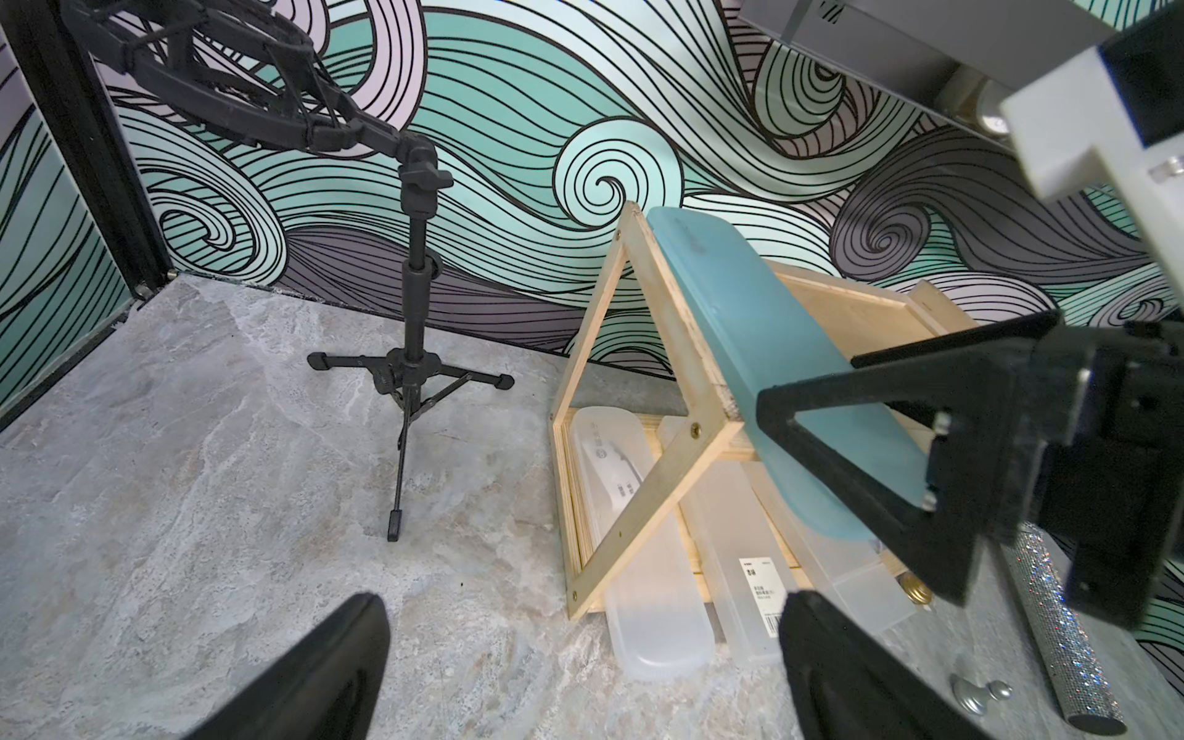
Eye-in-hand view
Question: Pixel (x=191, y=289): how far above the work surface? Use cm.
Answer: around 0.0 centimetres

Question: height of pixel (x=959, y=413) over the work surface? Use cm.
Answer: around 27.8 centimetres

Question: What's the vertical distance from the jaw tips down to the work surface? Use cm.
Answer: around 23.6 centimetres

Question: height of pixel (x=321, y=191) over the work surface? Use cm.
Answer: around 10.0 centimetres

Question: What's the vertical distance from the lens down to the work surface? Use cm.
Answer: around 33.4 centimetres

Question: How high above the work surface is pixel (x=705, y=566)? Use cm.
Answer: around 3.8 centimetres

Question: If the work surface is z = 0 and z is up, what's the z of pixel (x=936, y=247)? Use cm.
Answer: around 23.0 centimetres

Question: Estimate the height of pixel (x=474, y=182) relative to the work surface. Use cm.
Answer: around 14.8 centimetres

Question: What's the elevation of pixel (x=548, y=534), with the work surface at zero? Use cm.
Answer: around 0.0 centimetres

